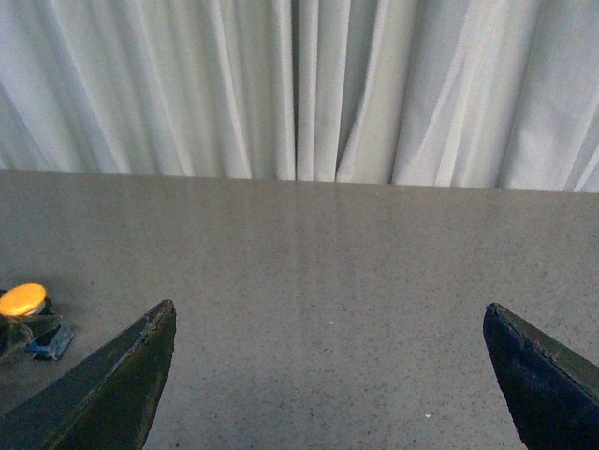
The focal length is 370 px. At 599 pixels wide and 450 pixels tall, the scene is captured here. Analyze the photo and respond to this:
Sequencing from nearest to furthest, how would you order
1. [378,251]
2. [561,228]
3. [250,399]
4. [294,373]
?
[250,399], [294,373], [378,251], [561,228]

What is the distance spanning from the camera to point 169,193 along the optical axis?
676 millimetres

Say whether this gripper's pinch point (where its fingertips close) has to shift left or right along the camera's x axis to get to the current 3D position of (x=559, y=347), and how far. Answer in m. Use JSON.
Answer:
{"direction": "right", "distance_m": 0.048}

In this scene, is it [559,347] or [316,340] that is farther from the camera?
[316,340]

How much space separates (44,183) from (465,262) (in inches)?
30.34

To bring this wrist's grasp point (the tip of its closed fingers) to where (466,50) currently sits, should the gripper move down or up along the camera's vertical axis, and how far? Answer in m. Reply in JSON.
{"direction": "up", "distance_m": 0.265}

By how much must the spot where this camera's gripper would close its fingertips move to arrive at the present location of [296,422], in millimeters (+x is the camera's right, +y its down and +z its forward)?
(-11, 135, 202)

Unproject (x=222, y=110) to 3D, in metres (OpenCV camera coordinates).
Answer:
(-0.134, -0.206, 0.641)

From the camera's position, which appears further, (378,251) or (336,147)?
(336,147)

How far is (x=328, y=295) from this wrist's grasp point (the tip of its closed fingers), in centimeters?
33.5

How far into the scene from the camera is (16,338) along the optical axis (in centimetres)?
33.5

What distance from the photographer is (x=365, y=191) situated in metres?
0.653

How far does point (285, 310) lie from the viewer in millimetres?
411

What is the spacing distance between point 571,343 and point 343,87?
1.425 ft

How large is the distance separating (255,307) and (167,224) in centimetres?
24.6

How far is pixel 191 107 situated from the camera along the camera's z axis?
26.43 inches

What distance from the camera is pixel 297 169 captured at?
68.6 cm

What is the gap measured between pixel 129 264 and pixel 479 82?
558 millimetres

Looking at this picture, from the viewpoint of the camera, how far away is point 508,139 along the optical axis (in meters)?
0.602

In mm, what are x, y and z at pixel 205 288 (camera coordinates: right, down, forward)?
(-113, 71, 448)

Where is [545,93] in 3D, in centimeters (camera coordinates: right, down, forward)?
(35.2, -19.5, 52.9)

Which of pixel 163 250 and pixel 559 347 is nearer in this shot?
pixel 559 347

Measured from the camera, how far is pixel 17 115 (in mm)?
706

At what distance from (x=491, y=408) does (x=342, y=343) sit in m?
0.138

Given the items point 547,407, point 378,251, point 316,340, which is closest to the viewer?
point 547,407

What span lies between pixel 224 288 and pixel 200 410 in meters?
0.157

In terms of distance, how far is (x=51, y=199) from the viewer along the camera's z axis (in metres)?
0.669
